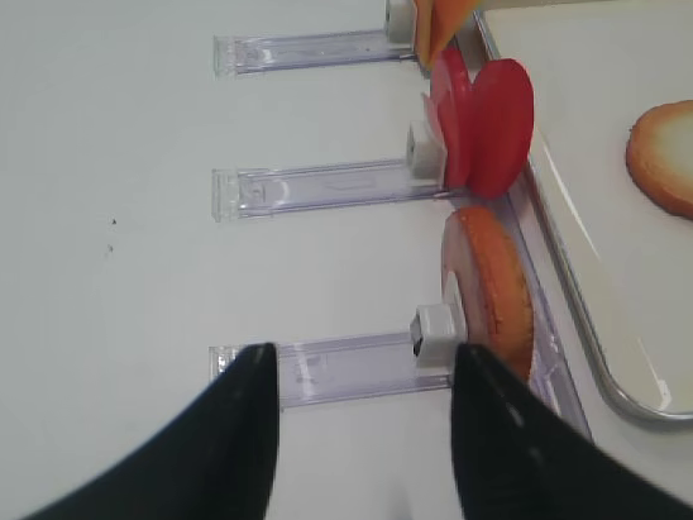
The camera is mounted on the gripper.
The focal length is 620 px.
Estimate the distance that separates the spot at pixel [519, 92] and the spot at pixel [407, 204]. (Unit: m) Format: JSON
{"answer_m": 0.097}
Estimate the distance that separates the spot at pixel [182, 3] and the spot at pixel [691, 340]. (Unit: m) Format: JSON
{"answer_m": 0.405}
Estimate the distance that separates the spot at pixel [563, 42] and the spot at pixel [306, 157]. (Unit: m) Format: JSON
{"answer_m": 0.195}
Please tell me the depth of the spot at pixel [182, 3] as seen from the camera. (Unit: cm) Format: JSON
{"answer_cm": 46.2}
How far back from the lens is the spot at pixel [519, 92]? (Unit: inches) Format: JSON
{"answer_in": 11.3}
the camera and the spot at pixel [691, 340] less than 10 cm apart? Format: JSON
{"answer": false}
